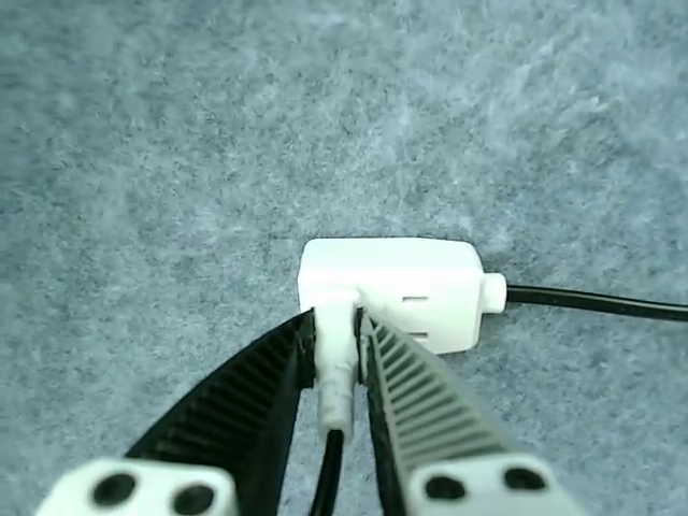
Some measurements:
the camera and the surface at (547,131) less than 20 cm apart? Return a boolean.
true

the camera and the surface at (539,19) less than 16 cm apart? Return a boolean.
true

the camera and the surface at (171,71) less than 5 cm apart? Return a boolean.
false

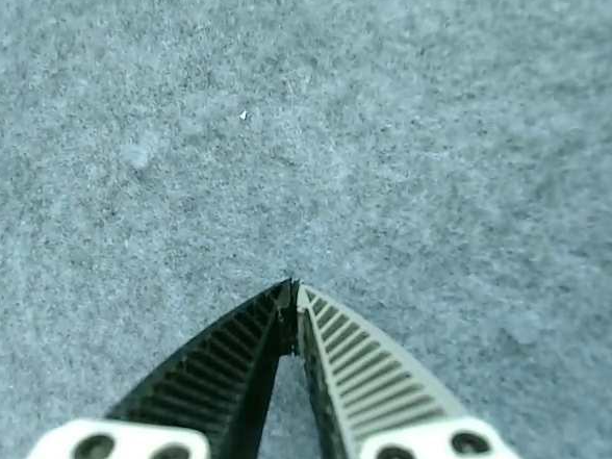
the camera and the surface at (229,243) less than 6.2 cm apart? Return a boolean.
false

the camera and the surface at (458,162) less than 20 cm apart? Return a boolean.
true

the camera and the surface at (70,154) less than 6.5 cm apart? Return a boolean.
false

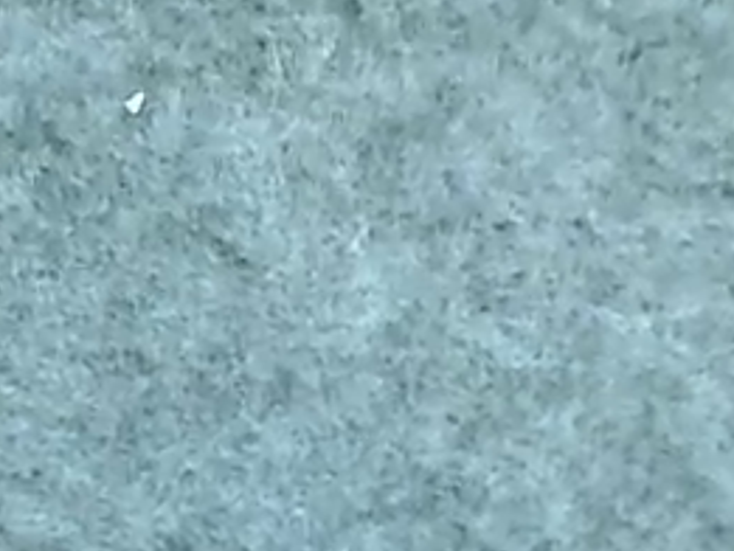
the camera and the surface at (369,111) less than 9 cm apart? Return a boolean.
false

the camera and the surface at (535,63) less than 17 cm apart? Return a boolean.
true

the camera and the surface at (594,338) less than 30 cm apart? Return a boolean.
true

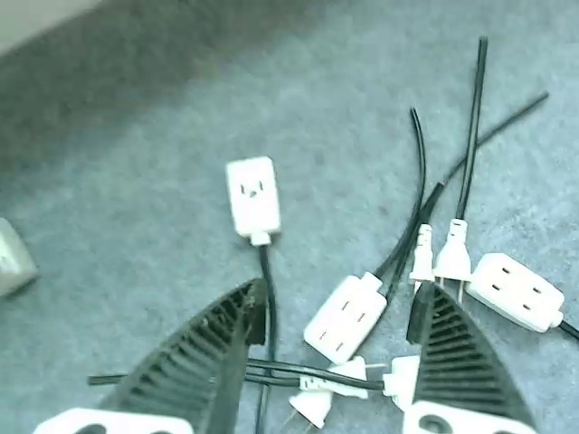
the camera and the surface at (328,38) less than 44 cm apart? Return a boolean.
true

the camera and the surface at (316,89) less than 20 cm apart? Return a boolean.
false

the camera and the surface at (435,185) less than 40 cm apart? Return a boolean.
true

